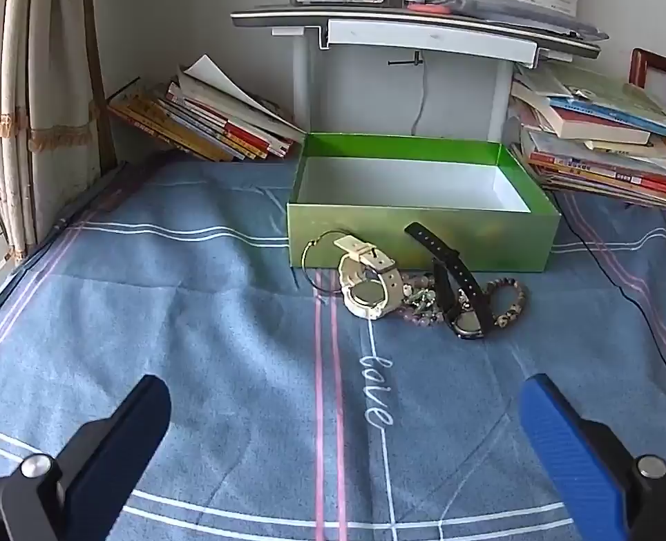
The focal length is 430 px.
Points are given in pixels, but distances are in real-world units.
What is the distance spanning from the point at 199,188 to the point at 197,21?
339mm

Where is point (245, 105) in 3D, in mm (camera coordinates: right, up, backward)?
(-134, 249, -601)

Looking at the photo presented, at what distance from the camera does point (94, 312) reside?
36.7 centimetres

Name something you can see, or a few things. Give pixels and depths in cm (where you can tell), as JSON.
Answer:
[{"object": "empty green box", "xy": [423, 205]}, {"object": "cream watch", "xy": [367, 281], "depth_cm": 37.5}]

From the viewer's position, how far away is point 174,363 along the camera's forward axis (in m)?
0.32

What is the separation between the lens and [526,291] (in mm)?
403

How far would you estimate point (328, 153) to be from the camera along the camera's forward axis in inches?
22.08

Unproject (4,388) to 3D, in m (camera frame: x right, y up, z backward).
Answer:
(-0.290, -0.107, -0.281)

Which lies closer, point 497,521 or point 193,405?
point 497,521

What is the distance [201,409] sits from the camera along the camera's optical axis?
0.953 ft

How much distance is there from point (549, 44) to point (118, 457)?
0.55 metres

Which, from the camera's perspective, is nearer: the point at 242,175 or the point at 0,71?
the point at 0,71

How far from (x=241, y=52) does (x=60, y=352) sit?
23.09 inches

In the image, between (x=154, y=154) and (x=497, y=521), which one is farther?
(x=154, y=154)

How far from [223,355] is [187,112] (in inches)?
16.45

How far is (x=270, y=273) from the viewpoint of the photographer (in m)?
0.42

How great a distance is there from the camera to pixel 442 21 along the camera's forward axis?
0.41 m

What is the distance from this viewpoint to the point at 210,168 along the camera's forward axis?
2.015 feet
